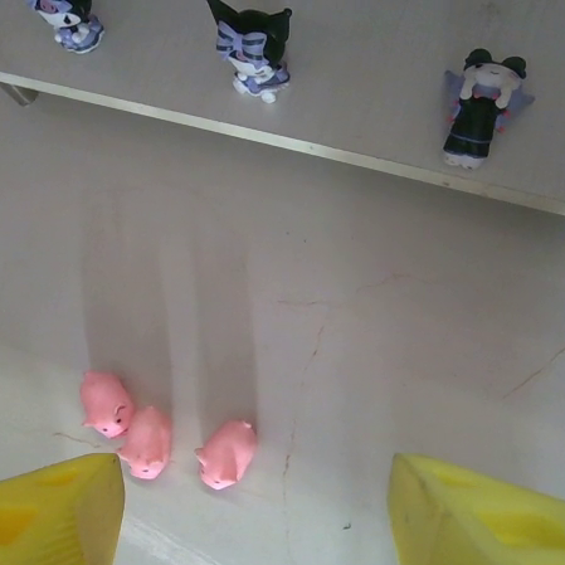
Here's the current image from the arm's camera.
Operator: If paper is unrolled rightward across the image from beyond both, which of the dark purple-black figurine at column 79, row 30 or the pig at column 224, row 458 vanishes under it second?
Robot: the pig
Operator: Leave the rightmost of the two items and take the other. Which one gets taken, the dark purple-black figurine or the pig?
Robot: the dark purple-black figurine
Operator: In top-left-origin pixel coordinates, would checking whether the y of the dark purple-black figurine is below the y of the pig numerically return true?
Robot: yes
